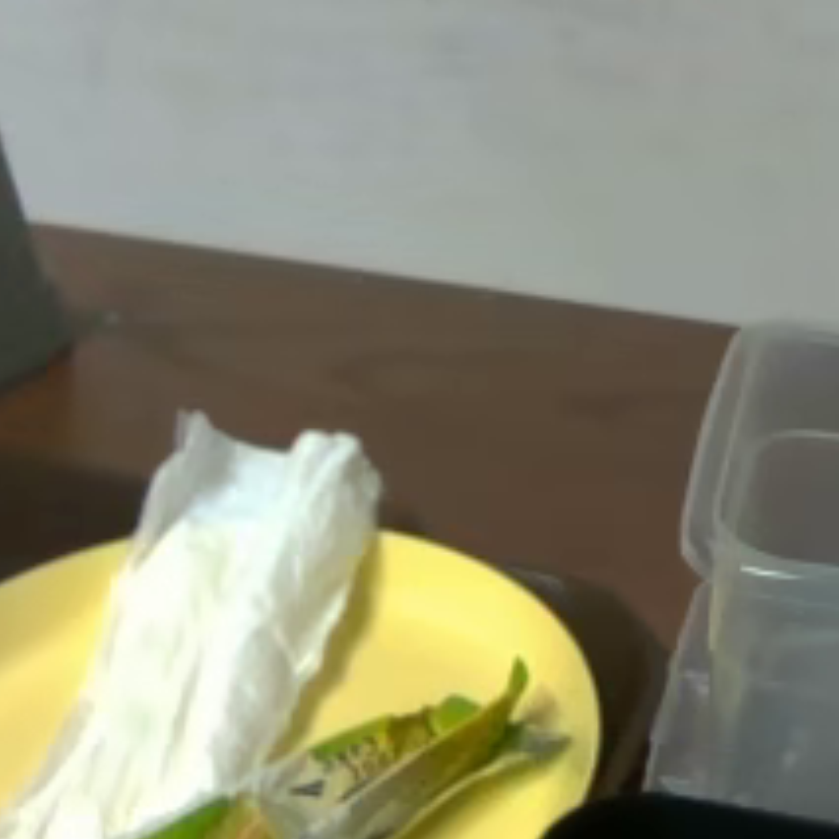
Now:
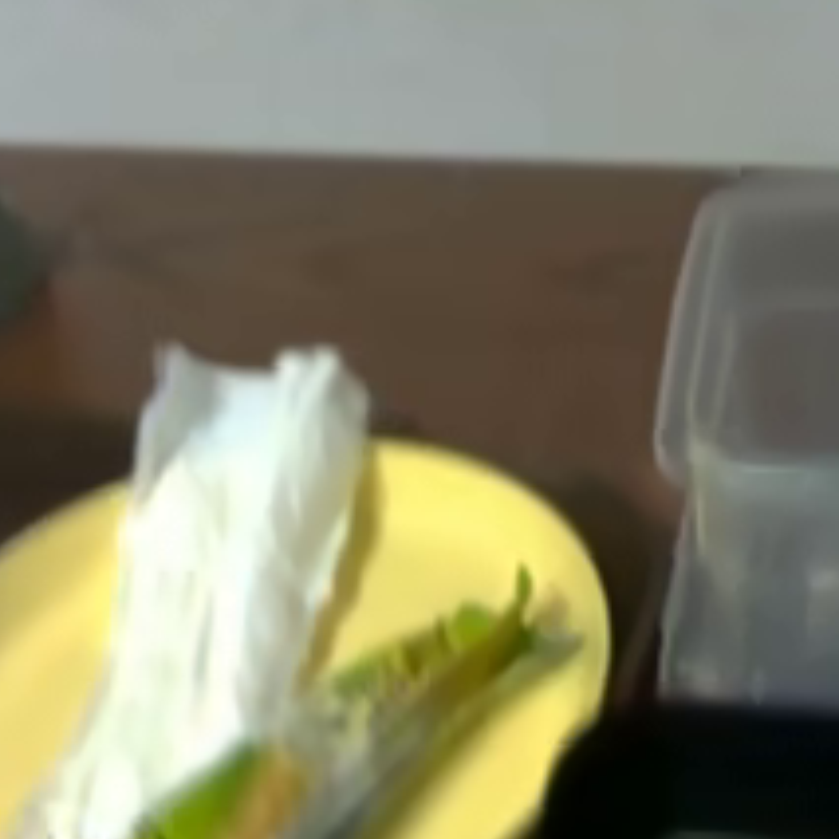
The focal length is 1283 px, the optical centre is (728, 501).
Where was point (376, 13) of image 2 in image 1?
[429, 141]
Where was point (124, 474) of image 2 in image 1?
[126, 531]
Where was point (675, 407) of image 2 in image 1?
[700, 507]
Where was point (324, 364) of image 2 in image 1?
[343, 447]
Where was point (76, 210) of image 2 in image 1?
[109, 288]
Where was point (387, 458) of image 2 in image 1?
[391, 548]
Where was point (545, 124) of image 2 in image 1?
[576, 263]
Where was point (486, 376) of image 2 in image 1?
[494, 485]
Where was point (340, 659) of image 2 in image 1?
[322, 731]
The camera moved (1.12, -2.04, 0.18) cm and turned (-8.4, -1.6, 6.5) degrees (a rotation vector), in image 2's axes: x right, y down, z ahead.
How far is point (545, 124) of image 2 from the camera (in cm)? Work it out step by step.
Same point in image 1: (576, 263)
Lens distortion: small
Without the rotation = (576, 263) rotated by (8.4, 1.6, -6.5) degrees = (569, 81)
Parallax in y = 81 − 124 = -43 px
Pixels from centre = 81 − 501 = -420 px
Depth = (focal length × move down − pixels from centre × move ahead) / parallax = (1283 × (-2.04) − (-420) × 0.18) / (-43) = (-2617.32 − (-75.6)) / (-43) = -2541.72 / (-43) = 59.1 cm
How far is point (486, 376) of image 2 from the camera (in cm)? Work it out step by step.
Same point in image 1: (494, 485)
Lens distortion: small
Without the rotation = (494, 485) rotated by (8.4, 1.6, -6.5) degrees = (517, 321)
Parallax in y = 321 − 376 = -55 px
Pixels from centre = 321 − 501 = -180 px
Depth = (focal length × move down − pixels from centre × move ahead) / parallax = (1283 × (-2.04) − (-180) × 0.18) / (-55) = (-2617.32 − (-32.4)) / (-55) = -2584.92 / (-55) = 47.0 cm
